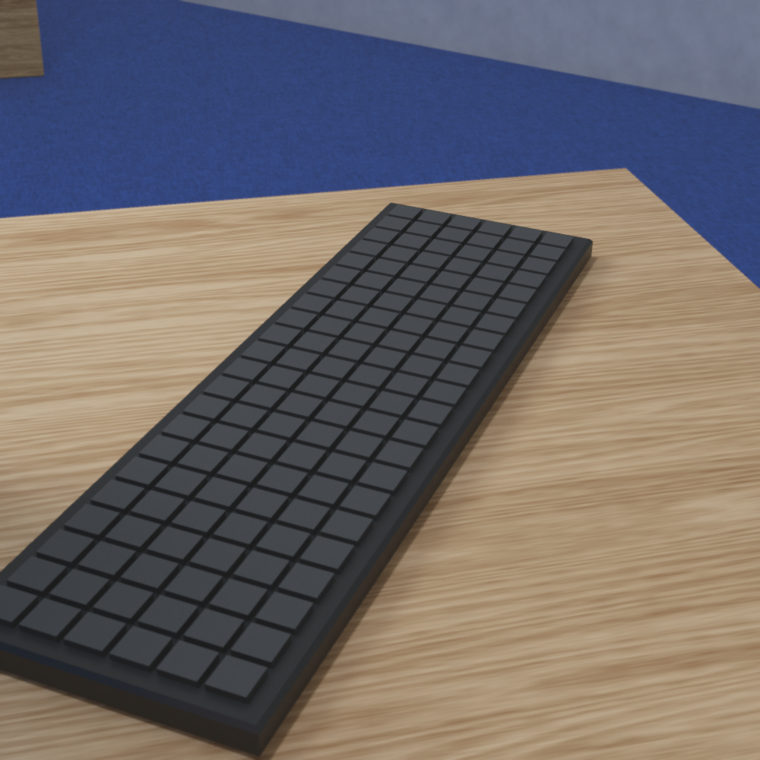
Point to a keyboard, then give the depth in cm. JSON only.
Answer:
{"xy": [283, 480], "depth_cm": 56.9}

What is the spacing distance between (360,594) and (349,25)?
3.360 m

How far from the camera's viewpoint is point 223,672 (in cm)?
46.8

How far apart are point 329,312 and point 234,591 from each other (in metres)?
0.228

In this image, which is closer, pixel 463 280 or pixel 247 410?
pixel 247 410

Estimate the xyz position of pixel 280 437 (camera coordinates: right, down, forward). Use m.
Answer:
(-0.044, 0.025, 0.600)

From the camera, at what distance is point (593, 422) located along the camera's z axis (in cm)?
64.6

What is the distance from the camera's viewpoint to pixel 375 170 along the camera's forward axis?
2.843 metres

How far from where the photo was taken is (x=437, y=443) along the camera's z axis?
602 mm

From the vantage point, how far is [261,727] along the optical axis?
0.452 metres

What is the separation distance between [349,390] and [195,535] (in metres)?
0.128

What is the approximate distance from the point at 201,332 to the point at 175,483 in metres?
0.165

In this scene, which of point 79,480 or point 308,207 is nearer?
point 79,480

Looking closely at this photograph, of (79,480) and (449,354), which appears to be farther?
(449,354)

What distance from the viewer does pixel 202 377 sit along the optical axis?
2.213 feet

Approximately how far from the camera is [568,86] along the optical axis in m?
3.355

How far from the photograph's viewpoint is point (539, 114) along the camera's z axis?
10.401ft

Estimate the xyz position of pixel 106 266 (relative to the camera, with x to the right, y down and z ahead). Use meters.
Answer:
(-0.158, -0.066, 0.781)
